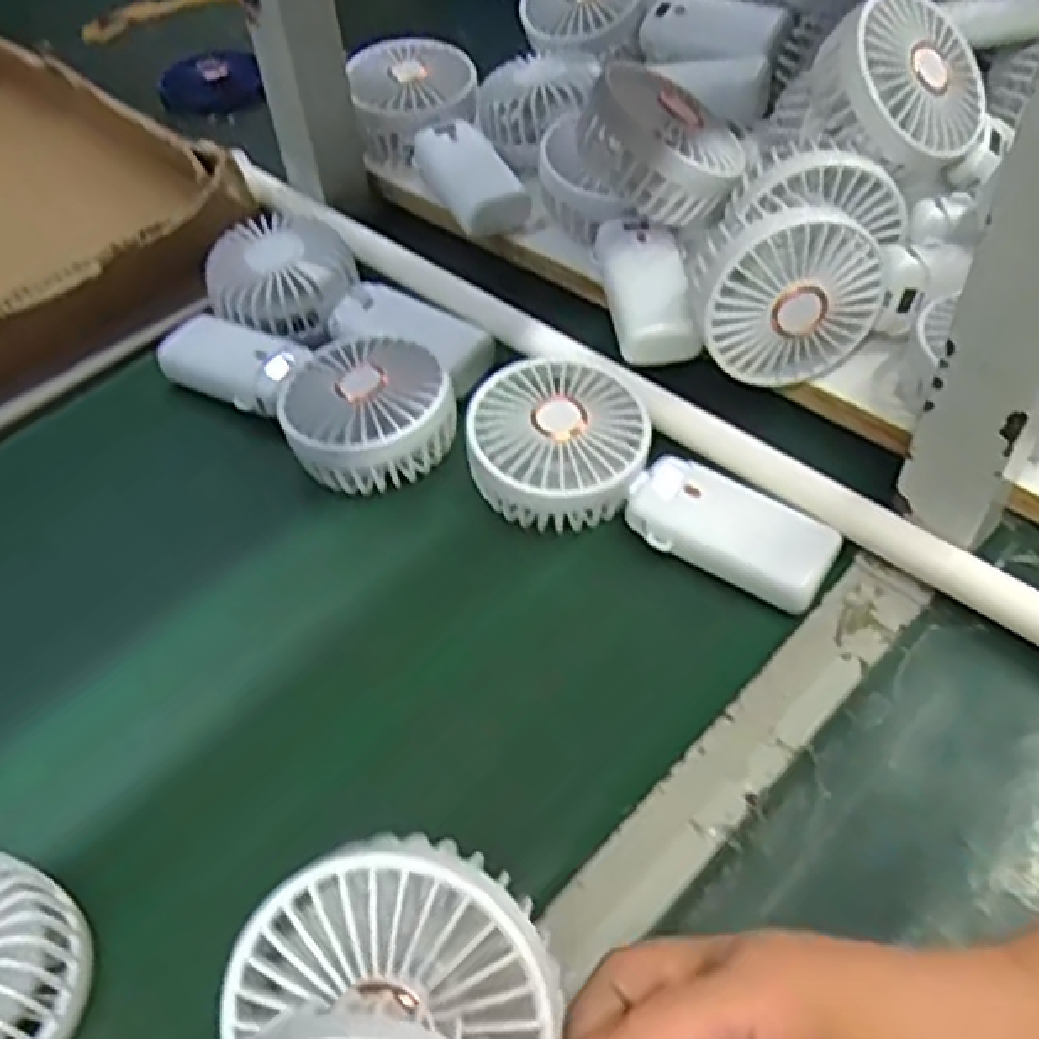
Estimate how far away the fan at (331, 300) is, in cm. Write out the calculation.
Edges: (208, 252), (495, 349)
Physical span ≈ 17.3 cm
Apparent span = √((495 - 208)² + (349 - 252)²) = 303 px
Focal length ≈ 1000 px
Depth = focal length · physical span / apparent span = 1000 · 17.3 / 303 = 57.1 cm
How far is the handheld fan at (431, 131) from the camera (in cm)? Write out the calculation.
Edges: (390, 39), (475, 237)
Physical span ≈ 13.9 cm
Apparent span = √((475 - 390)² + (237 - 39)²) = 215 px
Depth = focal length · physical span / apparent span = 1000 · 13.9 / 215 = 64.7 cm
